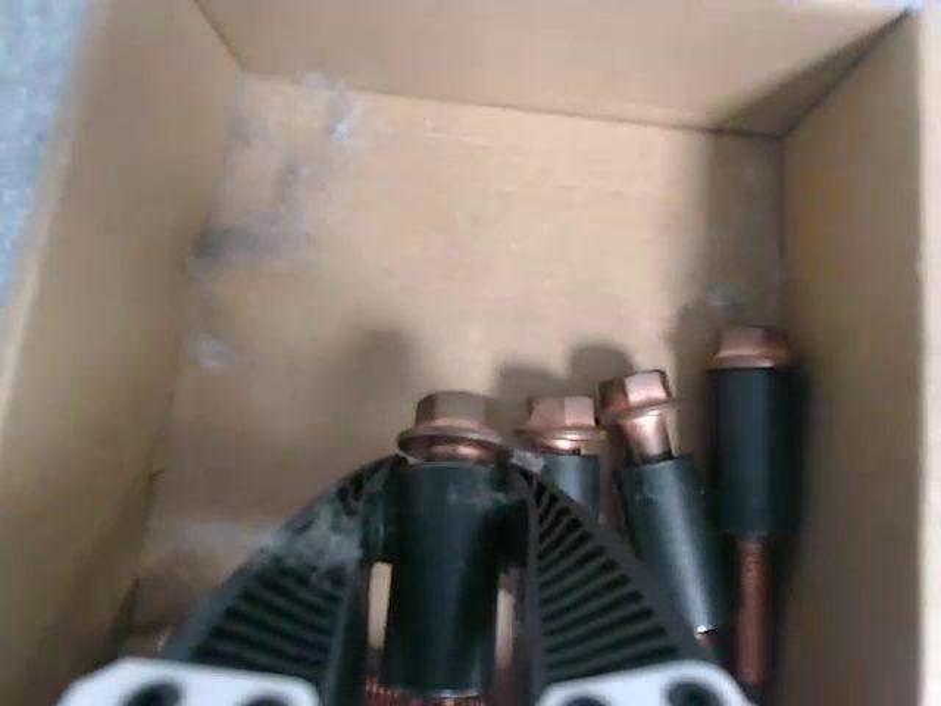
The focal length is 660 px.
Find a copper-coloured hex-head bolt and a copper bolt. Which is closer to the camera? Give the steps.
Copper-coloured hex-head bolt: at (456, 422), depth ≈ 11.3 cm
Copper bolt: at (635, 400), depth ≈ 14.4 cm
Compare the depths: 11.3 < 14.4
Answer: copper-coloured hex-head bolt
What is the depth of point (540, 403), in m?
0.150
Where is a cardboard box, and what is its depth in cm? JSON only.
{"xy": [318, 212], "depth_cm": 16.7}
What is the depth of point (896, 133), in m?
0.125
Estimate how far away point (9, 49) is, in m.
0.180
